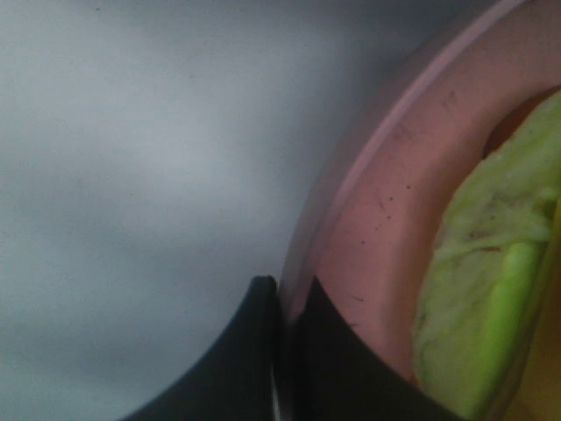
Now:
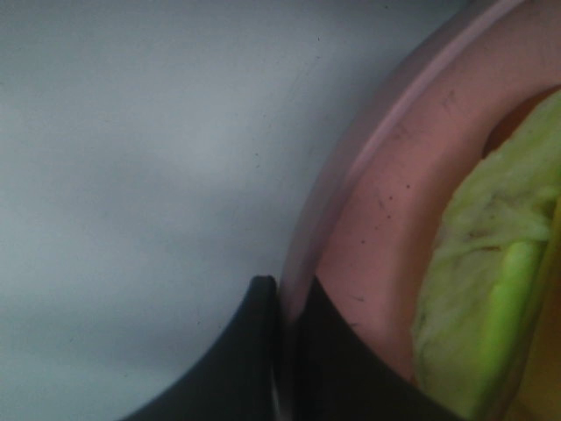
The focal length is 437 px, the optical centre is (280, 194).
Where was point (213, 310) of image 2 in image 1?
hidden
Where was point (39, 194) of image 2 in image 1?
[200, 171]
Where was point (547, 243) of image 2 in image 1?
moved
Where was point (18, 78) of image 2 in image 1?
[210, 69]
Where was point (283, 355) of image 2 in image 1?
on the gripper
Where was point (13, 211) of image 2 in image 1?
[177, 182]
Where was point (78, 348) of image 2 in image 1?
[196, 315]
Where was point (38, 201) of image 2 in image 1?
[198, 177]
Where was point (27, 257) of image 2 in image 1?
[177, 225]
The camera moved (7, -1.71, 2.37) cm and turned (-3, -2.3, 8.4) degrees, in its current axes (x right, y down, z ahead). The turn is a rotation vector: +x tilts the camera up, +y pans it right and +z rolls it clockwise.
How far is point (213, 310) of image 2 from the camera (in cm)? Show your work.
In image 1: hidden, so can't triangulate
Depth ≈ 22.9 cm
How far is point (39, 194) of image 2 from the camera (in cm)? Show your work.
In image 1: (200, 171)
Lens distortion: small
Corrected for the turn = (200, 171) rotated by (3, 2.3, -8.4) degrees = (214, 159)
Parallax in x = 214 - 39 = 175 px
Pixels from centre = 214 - 280 = -66 px
Depth = (focal length * move right - pixels from centre * move ahead) / parallax = (437 * 7 - (-66) * 2.37) / 175 = (3059 - (-156.42)) / 175 = 3215.42 / 175 = 18.4 cm
